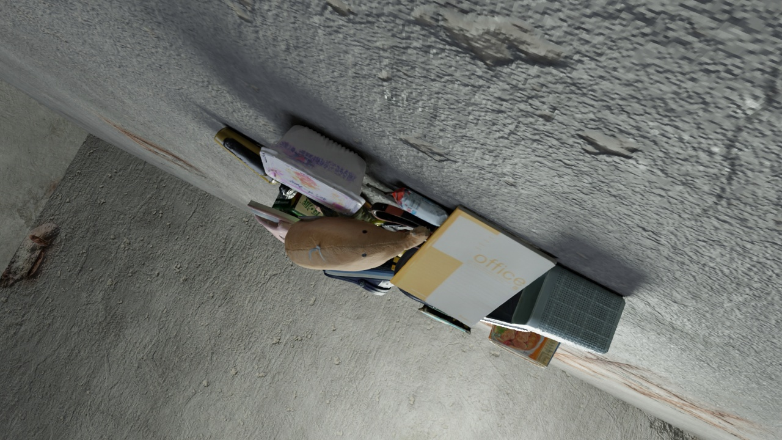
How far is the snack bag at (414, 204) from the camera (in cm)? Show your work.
Edges: (392, 191), (445, 220)
Physical size parallel to the image plane ≈ 7.9 cm
Size in pixels = √((445 - 392)² + (220 - 191)²) = 60 px
Focal length ≈ 560 px
Distance from the camera = focal length × physical size / size in pixels = 560 × 7.9 / 60 = 73.7 cm
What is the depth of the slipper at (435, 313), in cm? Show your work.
Edges: (391, 263), (527, 318)
Physical size parallel to the image plane ≈ 22.8 cm
Size in pixels = √((527 - 391)² + (318 - 263)²) = 147 px
Distance from the camera = focal length × physical size / size in pixels = 560 × 22.8 / 147 = 86.9 cm
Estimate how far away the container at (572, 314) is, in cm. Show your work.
Edges: (536, 294), (618, 325)
Physical size parallel to the image plane ≈ 11.6 cm
Size in pixels = √((618 - 536)² + (325 - 294)²) = 88 px
Distance from the camera = focal length × physical size / size in pixels = 560 × 11.6 / 88 = 73.8 cm
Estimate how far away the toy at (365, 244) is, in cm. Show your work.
Edges: (285, 235), (425, 240)
Physical size parallel to the image plane ≈ 19.7 cm
Size in pixels = √((425 - 285)² + (240 - 235)²) = 140 px
Distance from the camera = focal length × physical size / size in pixels = 560 × 19.7 / 140 = 78.8 cm
